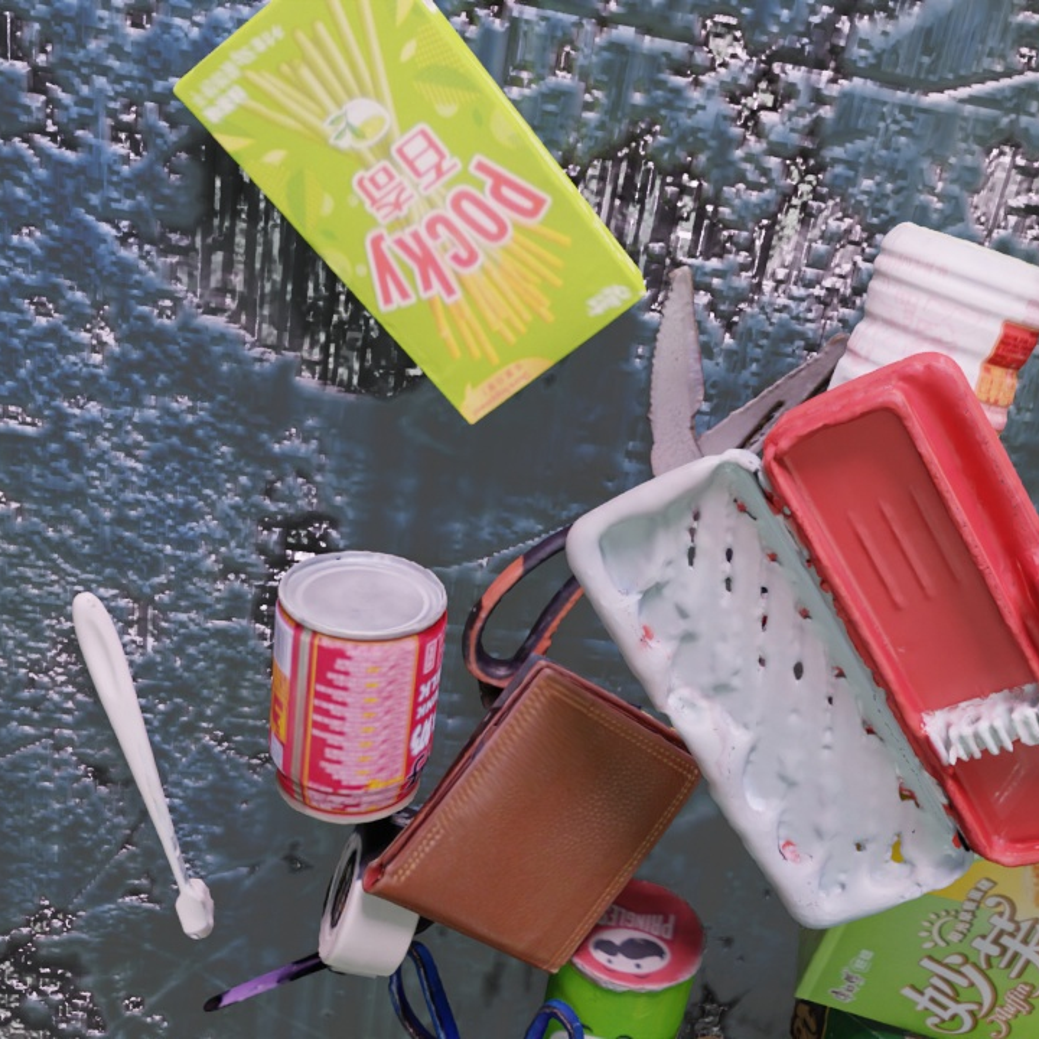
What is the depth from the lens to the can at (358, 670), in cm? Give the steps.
Edge pixels: (366, 551), (342, 823)
Actual size across the view ≈ 11.1 cm
Size in pixels = √((366 − 342)² + (823 − 551)²) = 273 px
Focal length ≈ 1320 px
Distance from the camera = focal length × actual size / size in pixels = 1320 × 11.1 / 273 = 53.7 cm
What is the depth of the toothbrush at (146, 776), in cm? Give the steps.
Edge pixels: (81, 593), (205, 937)
Actual size across the view ≈ 15.9 cm
Size in pixels = √((205 − 81)² + (937 − 593)²) = 366 px
Distance from the camera = focal length × actual size / size in pixels = 1320 × 15.9 / 366 = 57.3 cm
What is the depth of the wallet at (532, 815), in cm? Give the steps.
Edge pixels: (629, 705), (454, 931)
Actual size across the view ≈ 12.2 cm
Size in pixels = √((629 − 454)² + (931 − 705)²) = 286 px
Distance from the camera = focal length × actual size / size in pixels = 1320 × 12.2 / 286 = 56.3 cm
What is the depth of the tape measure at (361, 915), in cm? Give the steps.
Edge pixels: (389, 820), (355, 975)
Actual size across the view ≈ 7.1 cm
Size in pixels = √((389 − 355)² + (975 − 820)²) = 159 px
Distance from the camera = focal length × actual size / size in pixels = 1320 × 7.1 / 159 = 58.9 cm
